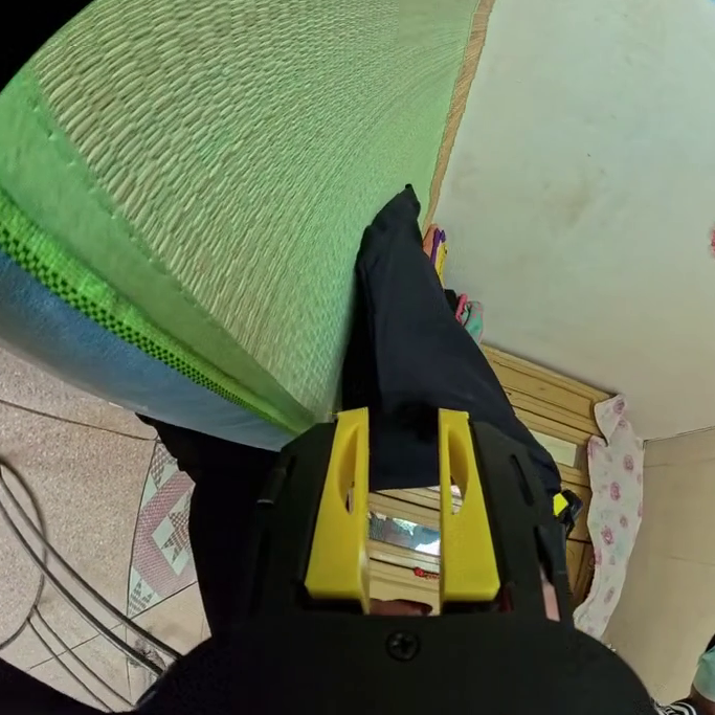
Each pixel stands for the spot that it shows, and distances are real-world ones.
1. What's the straight distance from the spot at 590,528 over to the spot at 452,291? Roughly is fine.
1.7 metres.
2. Find the distance between the spot at 409,522 and the camera. Roughly is fine.
1.5 metres.
3. i need the depth for the spot at 452,291
Roughly is fine.
1.5 metres.
